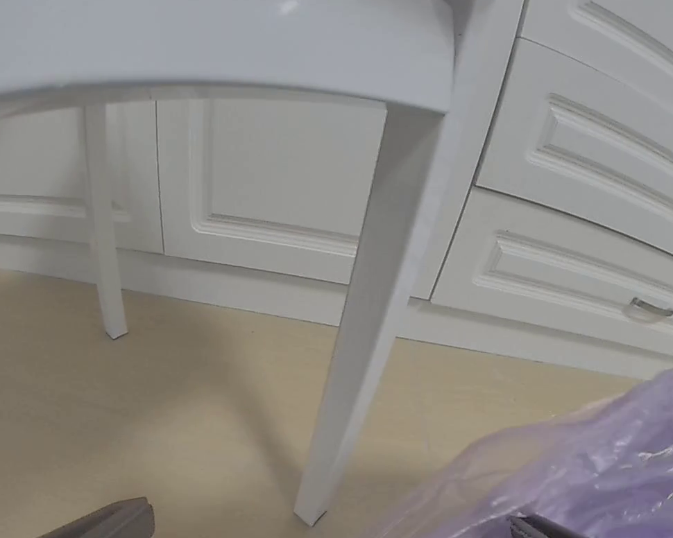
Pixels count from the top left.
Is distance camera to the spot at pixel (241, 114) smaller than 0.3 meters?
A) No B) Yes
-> A) No
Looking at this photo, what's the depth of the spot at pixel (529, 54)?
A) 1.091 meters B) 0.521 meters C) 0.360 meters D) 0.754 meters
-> C) 0.360 meters
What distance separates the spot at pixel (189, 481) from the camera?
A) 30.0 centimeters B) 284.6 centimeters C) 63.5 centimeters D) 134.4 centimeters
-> A) 30.0 centimeters
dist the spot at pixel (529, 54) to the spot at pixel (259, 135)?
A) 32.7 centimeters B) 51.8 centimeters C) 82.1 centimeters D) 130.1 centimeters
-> A) 32.7 centimeters
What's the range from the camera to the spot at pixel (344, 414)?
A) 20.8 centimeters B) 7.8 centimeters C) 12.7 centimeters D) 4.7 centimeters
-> A) 20.8 centimeters
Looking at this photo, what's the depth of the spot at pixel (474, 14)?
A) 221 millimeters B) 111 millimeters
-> B) 111 millimeters
